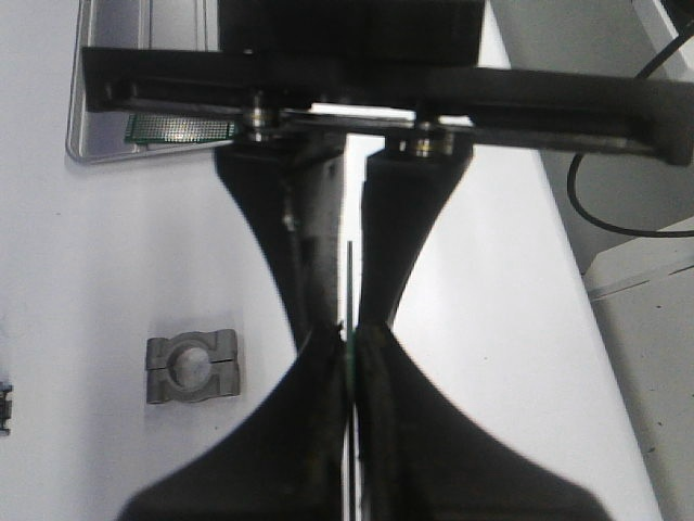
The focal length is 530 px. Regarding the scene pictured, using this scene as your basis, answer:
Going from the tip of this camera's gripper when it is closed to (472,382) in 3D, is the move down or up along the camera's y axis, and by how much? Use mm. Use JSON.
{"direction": "down", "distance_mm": 49}

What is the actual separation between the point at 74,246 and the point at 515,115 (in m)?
0.307

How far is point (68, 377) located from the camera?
0.310m

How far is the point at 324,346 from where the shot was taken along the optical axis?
0.098 m

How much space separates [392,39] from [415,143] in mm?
32

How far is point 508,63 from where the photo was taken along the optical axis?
39.9cm

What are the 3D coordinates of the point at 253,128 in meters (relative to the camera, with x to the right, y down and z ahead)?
(-0.025, -0.029, 0.139)

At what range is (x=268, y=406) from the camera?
0.076 meters

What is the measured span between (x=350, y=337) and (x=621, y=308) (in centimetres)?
73.3

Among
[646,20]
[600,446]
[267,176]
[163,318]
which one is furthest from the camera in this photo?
[646,20]

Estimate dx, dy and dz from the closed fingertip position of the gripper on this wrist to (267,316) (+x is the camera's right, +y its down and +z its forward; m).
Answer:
(-0.048, 0.014, 0.208)

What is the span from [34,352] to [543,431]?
0.294 metres

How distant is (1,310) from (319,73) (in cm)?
29.8

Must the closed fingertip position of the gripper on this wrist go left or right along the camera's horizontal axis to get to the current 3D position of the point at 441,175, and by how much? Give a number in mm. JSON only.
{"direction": "right", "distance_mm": 26}

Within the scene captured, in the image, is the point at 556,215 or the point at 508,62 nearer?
the point at 556,215

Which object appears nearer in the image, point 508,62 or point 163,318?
point 163,318

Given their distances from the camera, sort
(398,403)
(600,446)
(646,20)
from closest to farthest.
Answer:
(398,403)
(600,446)
(646,20)

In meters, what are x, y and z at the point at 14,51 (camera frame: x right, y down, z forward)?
(-0.246, -0.138, 0.398)

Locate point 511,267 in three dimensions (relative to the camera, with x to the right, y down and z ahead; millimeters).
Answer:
(102, 18, 333)

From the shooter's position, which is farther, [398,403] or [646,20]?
[646,20]

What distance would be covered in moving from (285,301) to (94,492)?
19.9 cm

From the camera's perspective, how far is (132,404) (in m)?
0.305

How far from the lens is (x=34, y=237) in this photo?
1.126 feet

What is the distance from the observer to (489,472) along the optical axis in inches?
2.43

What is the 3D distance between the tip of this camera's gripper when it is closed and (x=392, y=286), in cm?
5.6

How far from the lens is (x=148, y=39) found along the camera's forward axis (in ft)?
1.337

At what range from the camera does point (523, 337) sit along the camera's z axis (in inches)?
12.45
